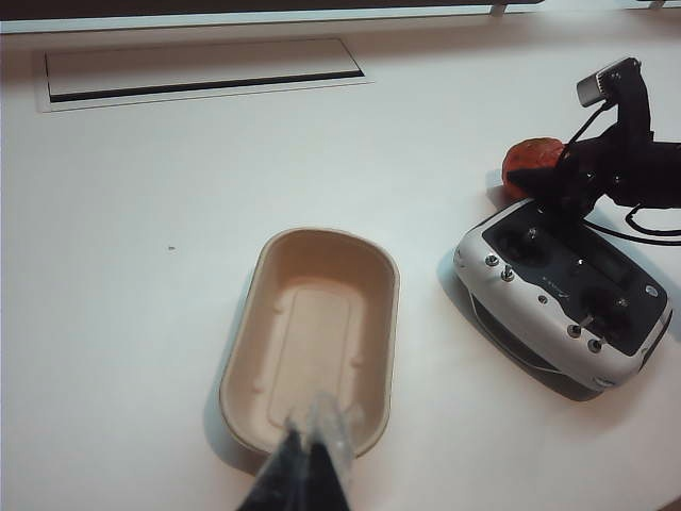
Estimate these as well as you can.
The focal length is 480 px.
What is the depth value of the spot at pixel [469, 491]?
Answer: Around 34.6 cm.
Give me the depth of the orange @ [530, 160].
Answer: Close to 49.6 cm.
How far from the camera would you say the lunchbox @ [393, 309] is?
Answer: 37.4 cm or so.
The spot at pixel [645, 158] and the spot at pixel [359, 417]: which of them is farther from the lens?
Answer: The spot at pixel [645, 158], I'd say.
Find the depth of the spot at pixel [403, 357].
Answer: 40.2 cm.
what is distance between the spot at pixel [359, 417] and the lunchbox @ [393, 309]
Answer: Best guess: 8.4 cm.
